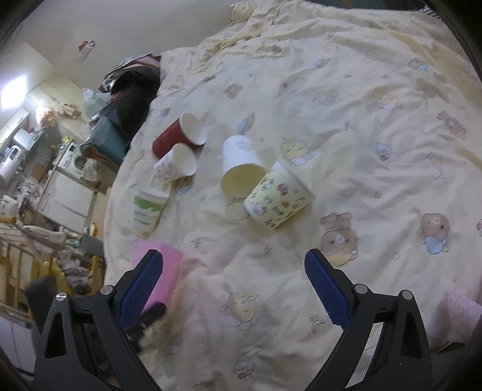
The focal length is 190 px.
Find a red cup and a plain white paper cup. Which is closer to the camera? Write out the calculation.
Red cup: pixel (186, 129), depth ≈ 37.1 cm
Plain white paper cup: pixel (243, 168), depth ≈ 24.1 cm
Compare the depths: 24.1 < 37.1
Closer to the camera: plain white paper cup
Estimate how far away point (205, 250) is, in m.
0.279
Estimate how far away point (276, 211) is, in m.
0.209
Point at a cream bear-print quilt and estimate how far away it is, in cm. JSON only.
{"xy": [369, 102], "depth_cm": 22.5}
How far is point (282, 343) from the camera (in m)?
0.159
